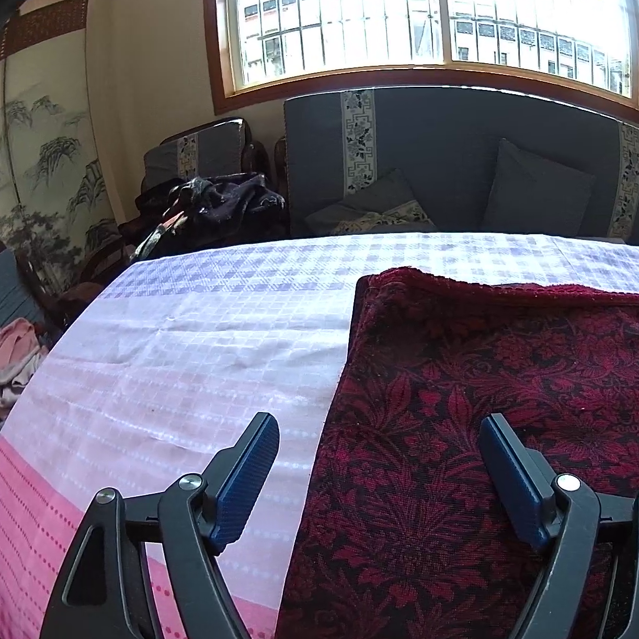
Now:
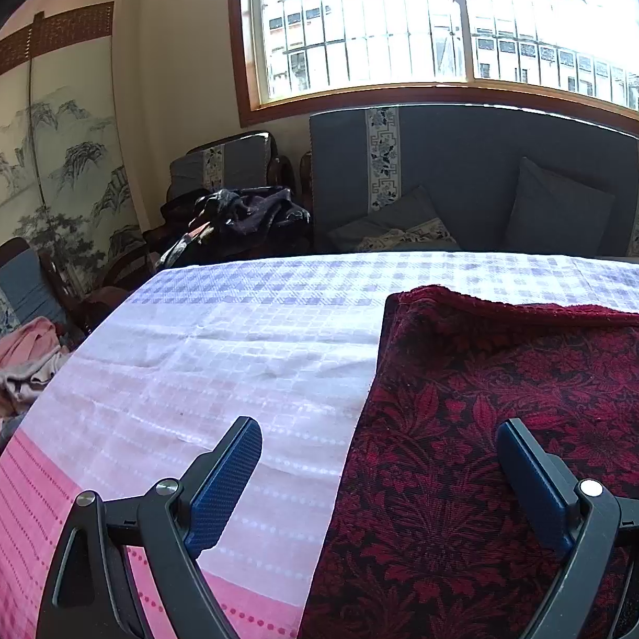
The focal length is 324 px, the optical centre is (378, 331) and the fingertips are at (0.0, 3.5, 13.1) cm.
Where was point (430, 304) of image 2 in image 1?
[400, 287]
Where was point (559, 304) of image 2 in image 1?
[539, 284]
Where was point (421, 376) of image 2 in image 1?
[392, 366]
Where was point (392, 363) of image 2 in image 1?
[361, 353]
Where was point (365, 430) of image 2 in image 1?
[334, 425]
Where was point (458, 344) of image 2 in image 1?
[431, 330]
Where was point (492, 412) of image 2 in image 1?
[468, 406]
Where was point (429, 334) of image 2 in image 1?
[399, 320]
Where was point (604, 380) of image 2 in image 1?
[589, 366]
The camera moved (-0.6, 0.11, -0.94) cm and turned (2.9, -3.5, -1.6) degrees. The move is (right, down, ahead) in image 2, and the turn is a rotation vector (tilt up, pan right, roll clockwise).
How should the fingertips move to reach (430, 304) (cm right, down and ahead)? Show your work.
Same point in image 1: (400, 287)
Lens distortion: small
Corrected for the turn = (400, 287) rotated by (-2.9, 3.5, 1.6) degrees = (421, 304)
Parallax in x = 421 - 430 = -9 px, too small to triangulate
Depth by eye ≈ 17.0 cm
Right of the camera = (x - centre x) × depth / focal length = (430 - 378) × 17.0 / 324 = 2.7 cm
Down from the camera = (y - centre y) × depth / focal length = (304 - 331) × 17.0 / 324 = -1.4 cm
From the fingertips = (right, down, depth) - fingertips = (2.7, -1.4, 17.0) - (0.0, 3.5, 13.1) = (2.7, -4.9, 3.9) cm
Between the fingers? no
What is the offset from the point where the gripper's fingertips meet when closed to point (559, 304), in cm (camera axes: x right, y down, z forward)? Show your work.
Same point in image 1: (539, 284)
Lens distortion: too large to triangulate
Depth by eye ≈ 28.2 cm
Right of the camera ≈ 17.8 cm
Down from the camera ≈ -2.6 cm
From the fingertips = (right, down, depth) - fingertips = (17.8, -2.6, 28.2) - (0.0, 3.5, 13.1) = (17.8, -6.1, 15.1) cm
Between the fingers? no
